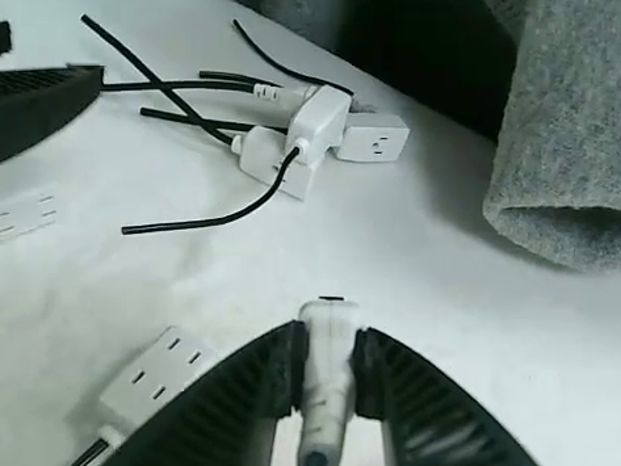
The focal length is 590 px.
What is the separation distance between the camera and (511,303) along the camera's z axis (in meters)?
0.35

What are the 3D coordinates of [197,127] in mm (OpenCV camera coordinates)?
(-75, -70, 408)

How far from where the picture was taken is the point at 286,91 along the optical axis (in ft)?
1.22

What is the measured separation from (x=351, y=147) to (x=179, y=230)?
0.421 ft

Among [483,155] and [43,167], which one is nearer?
[43,167]

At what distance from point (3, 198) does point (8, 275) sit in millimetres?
38

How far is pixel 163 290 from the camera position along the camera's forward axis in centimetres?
31.8

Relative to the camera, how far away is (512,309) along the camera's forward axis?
0.35 metres

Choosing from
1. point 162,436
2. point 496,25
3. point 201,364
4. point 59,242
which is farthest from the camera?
point 496,25

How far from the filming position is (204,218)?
35.5cm

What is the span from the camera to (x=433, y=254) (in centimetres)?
37.0

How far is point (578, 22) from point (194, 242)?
0.24 metres

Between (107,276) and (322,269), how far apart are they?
0.12 meters

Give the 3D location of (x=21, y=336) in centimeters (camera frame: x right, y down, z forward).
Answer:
(-13.4, 4.9, 28.8)

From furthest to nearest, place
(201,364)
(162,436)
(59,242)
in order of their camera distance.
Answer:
(59,242) > (201,364) > (162,436)

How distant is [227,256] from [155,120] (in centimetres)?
12.3

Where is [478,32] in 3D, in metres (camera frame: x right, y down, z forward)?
(0.129, -0.154, 0.452)

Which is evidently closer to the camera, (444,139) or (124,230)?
(124,230)

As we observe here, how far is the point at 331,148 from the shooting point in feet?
1.37

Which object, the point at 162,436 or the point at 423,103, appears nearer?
the point at 162,436

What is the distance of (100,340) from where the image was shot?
29.3 cm

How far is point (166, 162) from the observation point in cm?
38.2

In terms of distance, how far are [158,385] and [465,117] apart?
1.119 ft
